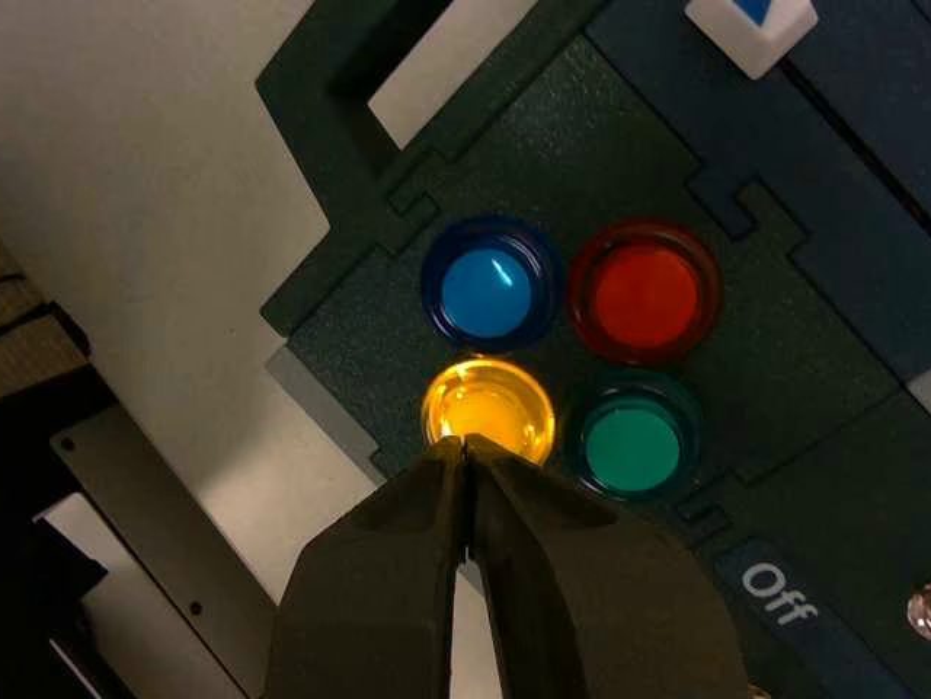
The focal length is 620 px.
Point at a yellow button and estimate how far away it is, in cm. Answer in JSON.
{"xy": [490, 407], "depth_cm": 14.7}
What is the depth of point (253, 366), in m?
0.27
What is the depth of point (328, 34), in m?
0.14
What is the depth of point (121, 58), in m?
0.25
